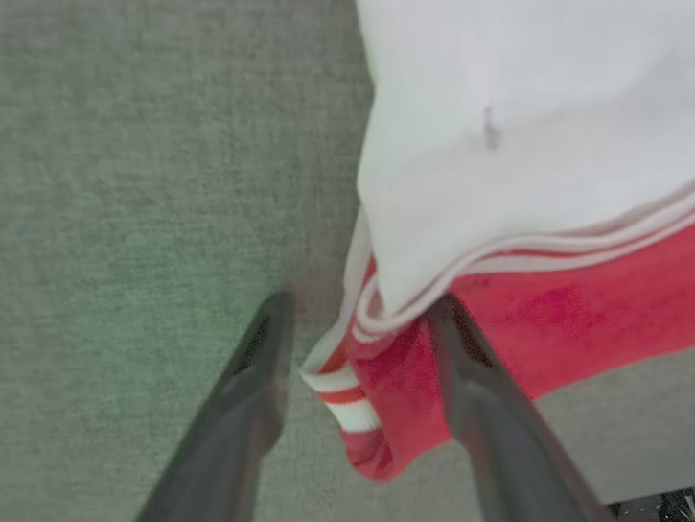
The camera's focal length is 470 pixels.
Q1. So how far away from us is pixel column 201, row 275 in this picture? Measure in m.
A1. About 0.108 m.

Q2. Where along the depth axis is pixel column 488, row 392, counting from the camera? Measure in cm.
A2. Pixel column 488, row 392 sits about 7.6 cm away.

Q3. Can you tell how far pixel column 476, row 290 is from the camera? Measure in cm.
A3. I'd estimate 11.5 cm.

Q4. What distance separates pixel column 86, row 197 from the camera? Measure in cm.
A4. That's 9.9 cm.

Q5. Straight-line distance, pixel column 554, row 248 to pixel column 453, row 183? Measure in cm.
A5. It's about 3.3 cm.

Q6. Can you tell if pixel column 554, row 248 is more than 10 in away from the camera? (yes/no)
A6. no

